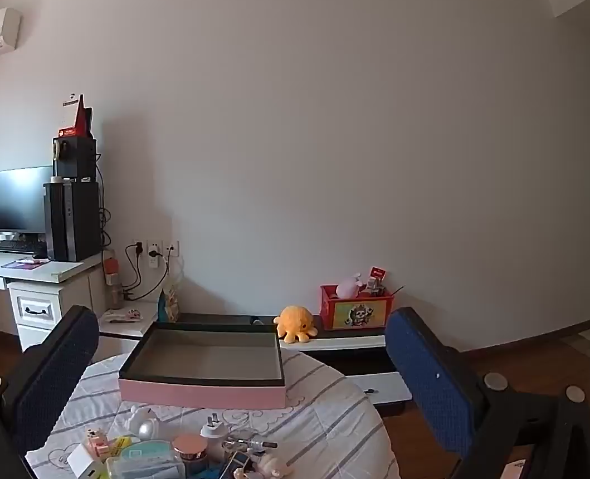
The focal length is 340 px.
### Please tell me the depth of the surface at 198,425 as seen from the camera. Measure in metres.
0.469 m

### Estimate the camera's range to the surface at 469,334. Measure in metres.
1.929 m

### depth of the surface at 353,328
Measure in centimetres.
160.4 cm

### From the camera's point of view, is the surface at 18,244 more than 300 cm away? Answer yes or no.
No

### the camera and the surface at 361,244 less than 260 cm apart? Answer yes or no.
Yes

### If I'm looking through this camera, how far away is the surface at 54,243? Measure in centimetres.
128.6 cm

